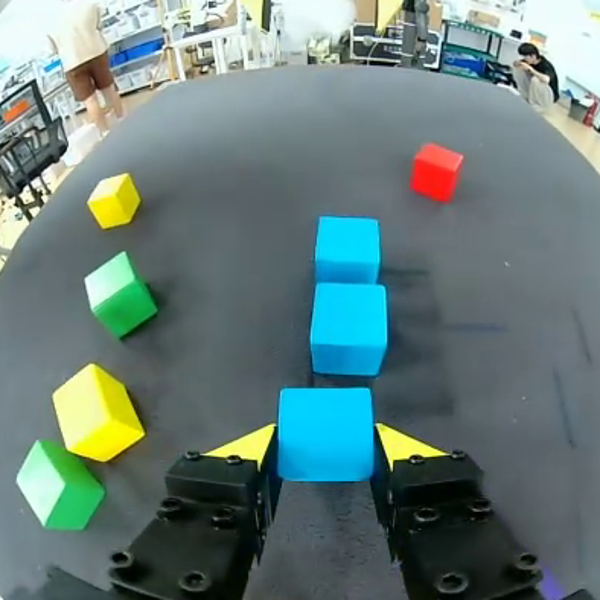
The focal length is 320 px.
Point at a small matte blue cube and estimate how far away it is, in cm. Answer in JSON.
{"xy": [325, 425], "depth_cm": 9.4}
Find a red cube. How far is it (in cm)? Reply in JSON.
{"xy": [437, 163], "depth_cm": 19.8}
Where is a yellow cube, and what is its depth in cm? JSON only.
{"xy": [95, 413], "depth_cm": 9.9}
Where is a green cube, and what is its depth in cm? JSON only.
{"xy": [119, 296], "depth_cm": 13.7}
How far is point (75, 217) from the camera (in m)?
0.221
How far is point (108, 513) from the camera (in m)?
0.100
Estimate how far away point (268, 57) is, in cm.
219.8
